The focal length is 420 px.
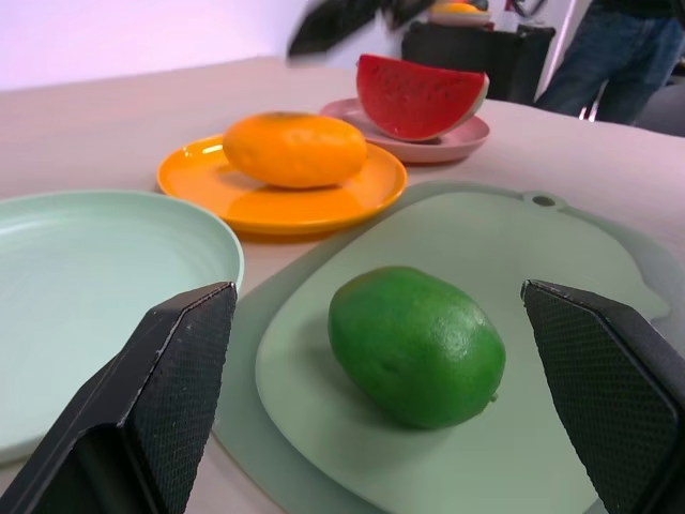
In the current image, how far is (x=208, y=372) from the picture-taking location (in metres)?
0.082

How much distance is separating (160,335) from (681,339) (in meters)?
0.253

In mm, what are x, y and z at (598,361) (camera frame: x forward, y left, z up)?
(72, -44, -18)

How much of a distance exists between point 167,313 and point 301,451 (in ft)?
0.323

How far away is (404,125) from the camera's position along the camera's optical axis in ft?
1.390

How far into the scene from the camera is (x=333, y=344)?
0.520 feet

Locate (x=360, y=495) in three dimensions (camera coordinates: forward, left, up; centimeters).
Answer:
(13.9, -0.6, -7.9)

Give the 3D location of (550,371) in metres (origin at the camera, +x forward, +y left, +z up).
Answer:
(0.090, -0.045, -0.024)

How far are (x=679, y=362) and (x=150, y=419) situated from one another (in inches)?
3.12

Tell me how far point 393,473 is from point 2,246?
0.270 metres

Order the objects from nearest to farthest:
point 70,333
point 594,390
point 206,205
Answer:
1. point 594,390
2. point 70,333
3. point 206,205

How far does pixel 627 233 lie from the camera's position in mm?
313

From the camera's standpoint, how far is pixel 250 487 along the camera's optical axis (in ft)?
0.468

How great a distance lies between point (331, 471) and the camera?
5.73 inches

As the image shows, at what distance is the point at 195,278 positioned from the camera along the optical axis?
9.19 inches

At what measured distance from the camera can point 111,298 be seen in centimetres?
22.3

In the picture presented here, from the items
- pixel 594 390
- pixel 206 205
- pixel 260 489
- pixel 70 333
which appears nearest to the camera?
pixel 594 390

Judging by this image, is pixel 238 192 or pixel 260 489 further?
pixel 238 192

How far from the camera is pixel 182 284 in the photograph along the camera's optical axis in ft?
0.756

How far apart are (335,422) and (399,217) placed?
0.182m

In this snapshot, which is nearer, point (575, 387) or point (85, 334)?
point (575, 387)

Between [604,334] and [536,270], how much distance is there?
0.683 ft

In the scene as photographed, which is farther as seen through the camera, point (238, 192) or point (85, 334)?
point (238, 192)
